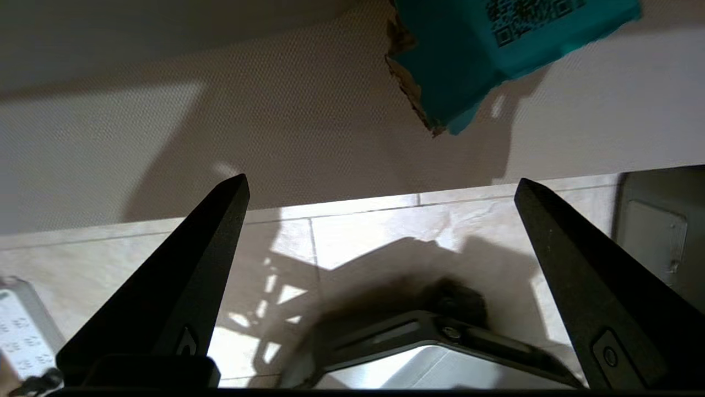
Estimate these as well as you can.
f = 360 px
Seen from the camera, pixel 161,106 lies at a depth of 18 centimetres.
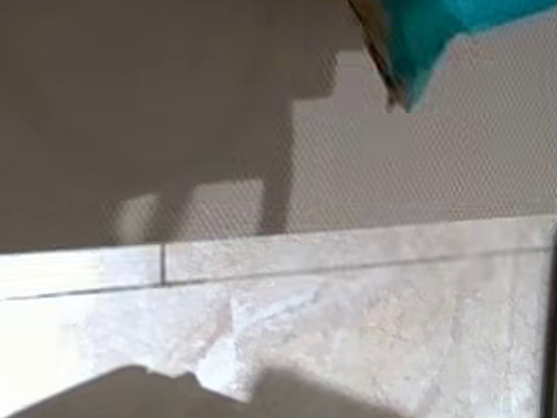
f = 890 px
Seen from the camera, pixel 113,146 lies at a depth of 22 centimetres.
